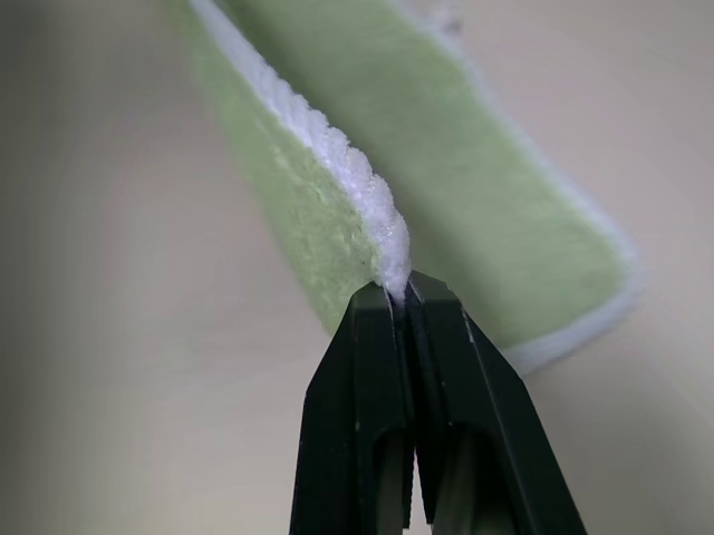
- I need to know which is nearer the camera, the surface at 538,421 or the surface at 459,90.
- The surface at 538,421
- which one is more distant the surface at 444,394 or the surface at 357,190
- The surface at 357,190
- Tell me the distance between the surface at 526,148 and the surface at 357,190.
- About 181 mm
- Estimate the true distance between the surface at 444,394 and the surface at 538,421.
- About 14 mm
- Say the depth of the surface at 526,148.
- About 242 mm
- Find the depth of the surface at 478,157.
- About 233 mm
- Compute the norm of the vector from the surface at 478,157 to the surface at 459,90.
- About 56 mm
